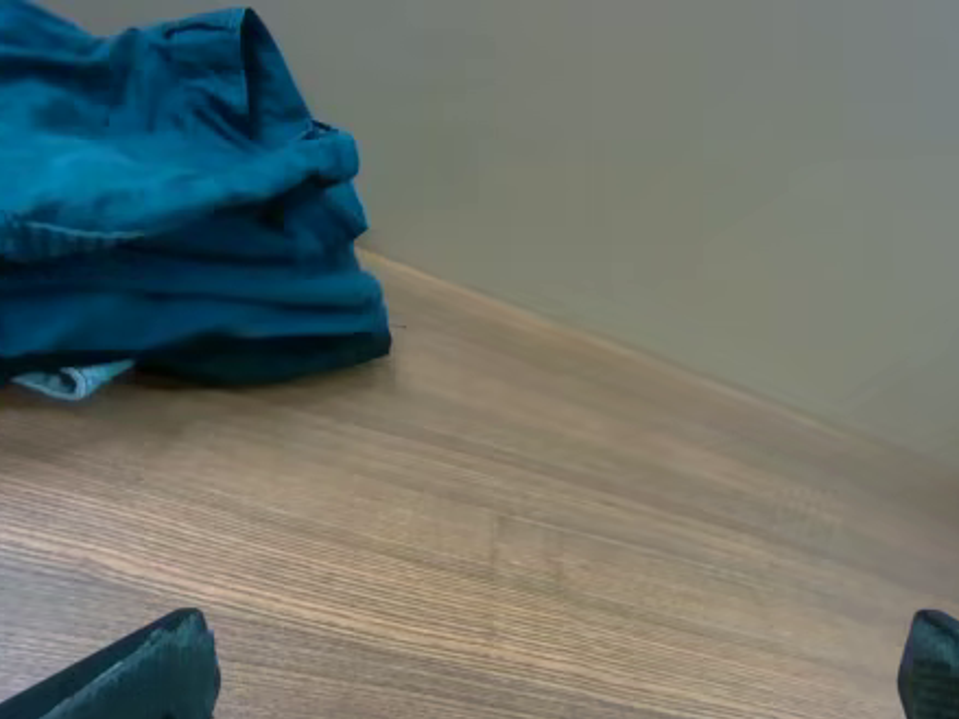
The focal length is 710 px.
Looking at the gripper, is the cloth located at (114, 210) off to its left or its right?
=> left
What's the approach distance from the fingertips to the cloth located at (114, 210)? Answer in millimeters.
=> 216
